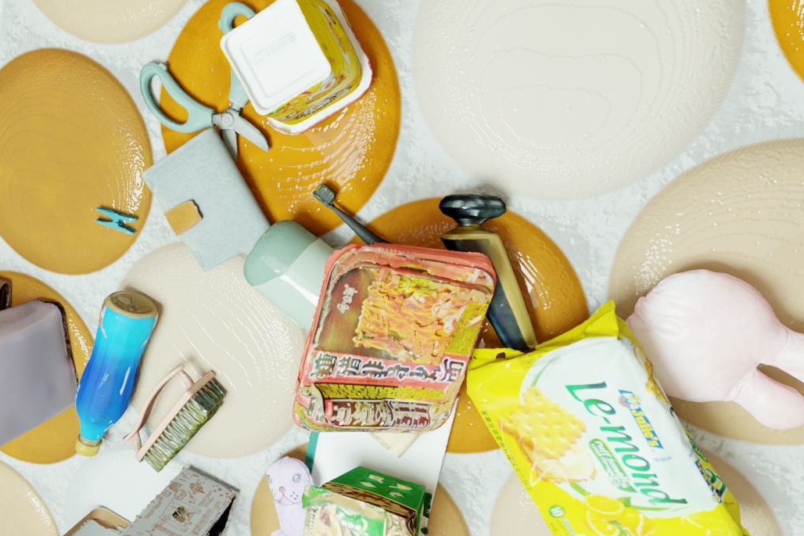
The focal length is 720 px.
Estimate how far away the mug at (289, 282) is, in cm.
74.2
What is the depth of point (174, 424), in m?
0.817
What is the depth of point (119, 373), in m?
0.833
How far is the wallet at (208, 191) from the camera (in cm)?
77.1
